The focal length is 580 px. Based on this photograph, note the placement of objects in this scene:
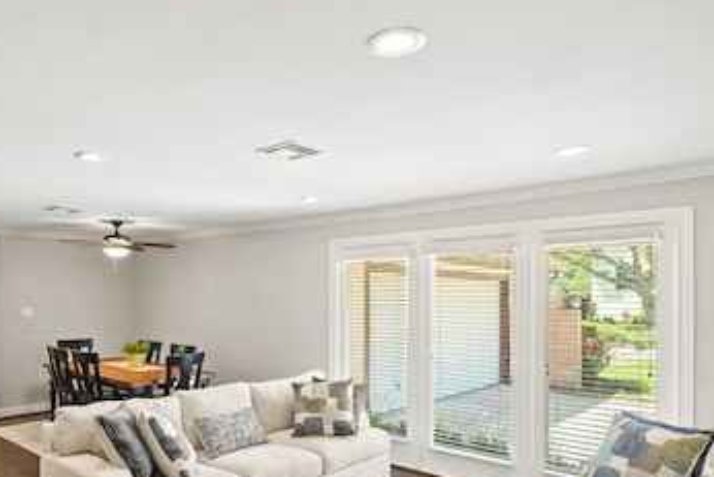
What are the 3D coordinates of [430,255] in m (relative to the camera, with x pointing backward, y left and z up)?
(-5.16, -0.60, -0.16)

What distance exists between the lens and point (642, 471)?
10.2ft

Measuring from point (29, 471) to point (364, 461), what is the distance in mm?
2882

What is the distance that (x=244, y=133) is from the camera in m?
2.90

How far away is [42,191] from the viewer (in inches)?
167

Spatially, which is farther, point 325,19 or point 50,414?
point 50,414

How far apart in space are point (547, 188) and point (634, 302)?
3.22 ft

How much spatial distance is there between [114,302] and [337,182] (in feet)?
17.3

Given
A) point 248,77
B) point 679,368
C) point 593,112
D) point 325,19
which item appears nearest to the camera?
point 325,19

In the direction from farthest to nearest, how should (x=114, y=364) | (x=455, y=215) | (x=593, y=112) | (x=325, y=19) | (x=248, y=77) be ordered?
(x=114, y=364) → (x=455, y=215) → (x=593, y=112) → (x=248, y=77) → (x=325, y=19)

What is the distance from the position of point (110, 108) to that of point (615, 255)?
3461 mm

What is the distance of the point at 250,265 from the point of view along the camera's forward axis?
21.7 ft

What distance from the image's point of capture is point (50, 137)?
2840 millimetres

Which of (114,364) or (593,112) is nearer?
(593,112)

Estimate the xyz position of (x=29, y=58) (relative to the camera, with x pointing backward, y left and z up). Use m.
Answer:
(-1.91, 1.13, 0.62)

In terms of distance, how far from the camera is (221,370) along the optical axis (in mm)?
6800

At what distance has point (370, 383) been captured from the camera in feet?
18.1

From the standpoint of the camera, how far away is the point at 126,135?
2853mm

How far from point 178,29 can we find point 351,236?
13.0 ft

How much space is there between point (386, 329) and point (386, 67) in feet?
11.8

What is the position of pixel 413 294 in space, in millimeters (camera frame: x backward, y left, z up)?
(-5239, -469, -505)

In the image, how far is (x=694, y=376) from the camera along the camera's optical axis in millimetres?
3945

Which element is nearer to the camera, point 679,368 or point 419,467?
point 679,368
